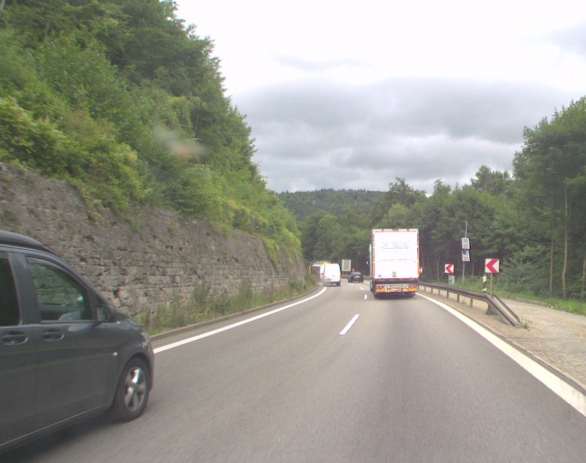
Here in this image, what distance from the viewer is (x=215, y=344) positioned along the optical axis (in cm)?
1238

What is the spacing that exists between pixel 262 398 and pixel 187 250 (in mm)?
14303

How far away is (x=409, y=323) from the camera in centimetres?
1560

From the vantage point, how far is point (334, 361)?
9100 mm

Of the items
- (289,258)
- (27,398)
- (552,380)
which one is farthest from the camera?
(289,258)

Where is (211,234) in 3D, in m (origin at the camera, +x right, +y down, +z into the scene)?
(-3.27, 0.19, 23.64)

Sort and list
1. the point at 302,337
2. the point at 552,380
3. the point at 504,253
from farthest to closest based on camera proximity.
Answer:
1. the point at 504,253
2. the point at 302,337
3. the point at 552,380

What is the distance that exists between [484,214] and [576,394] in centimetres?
6363

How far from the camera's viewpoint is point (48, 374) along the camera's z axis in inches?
190

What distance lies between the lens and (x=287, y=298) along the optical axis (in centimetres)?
3224

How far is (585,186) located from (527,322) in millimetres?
16972

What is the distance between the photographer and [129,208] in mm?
16794

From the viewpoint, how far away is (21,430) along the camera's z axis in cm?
452

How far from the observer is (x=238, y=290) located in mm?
24867

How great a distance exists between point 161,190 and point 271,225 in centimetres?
2064

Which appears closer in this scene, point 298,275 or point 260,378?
point 260,378

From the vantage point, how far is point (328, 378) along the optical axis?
7627 millimetres

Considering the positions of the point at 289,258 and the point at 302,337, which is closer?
the point at 302,337

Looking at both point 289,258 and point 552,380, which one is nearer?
point 552,380

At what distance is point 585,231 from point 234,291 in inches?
894

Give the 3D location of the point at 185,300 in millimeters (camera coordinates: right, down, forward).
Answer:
(-3440, 2319, 18575)

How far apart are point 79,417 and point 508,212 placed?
64.8m

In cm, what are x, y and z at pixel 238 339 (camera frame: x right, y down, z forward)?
(-125, 263, 1318)
